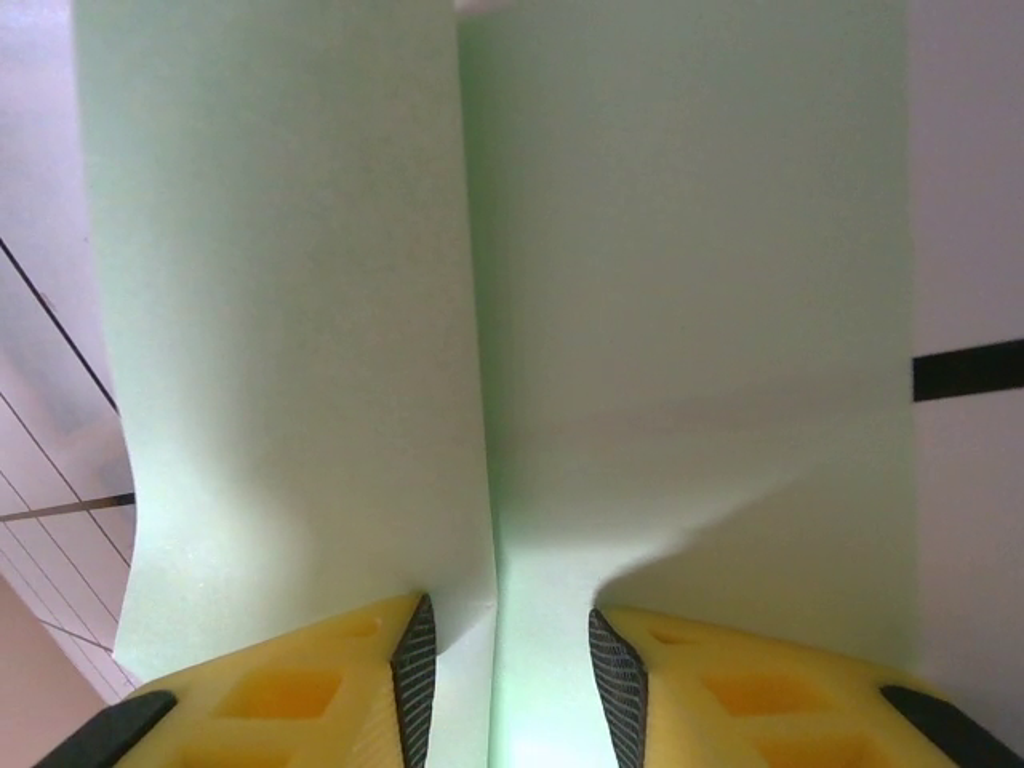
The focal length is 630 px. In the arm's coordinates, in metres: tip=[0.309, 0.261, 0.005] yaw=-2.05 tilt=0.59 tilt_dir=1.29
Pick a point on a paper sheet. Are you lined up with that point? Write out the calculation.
Paper sheet: at (360, 404)
Where the gripper would land: (529, 619)
Offset right in the picture ≈ -0.026 m
Offset up in the picture ≈ 0.030 m
Picture right, in the arm's axes = (cos(yaw), sin(yaw)) = (cos(-2.05), sin(-2.05)) = (-0.461, -0.887)
Picture up, in the arm's axes = (-sin(yaw), cos(yaw)) = (0.887, -0.461)
Move = offset right × picture right + offset up × picture up = -0.026 × (-0.461, -0.887) + 0.030 × (0.887, -0.461) = (0.039, 0.009) m
Goal = tip + move = (0.309, 0.261) + (0.039, 0.009) = (0.348, 0.270) m
Length of the move = √(0.039² + 0.009²) = 0.040 m
Lined up (within 0.02 m)? 0.040 ≥ 0.02, so no
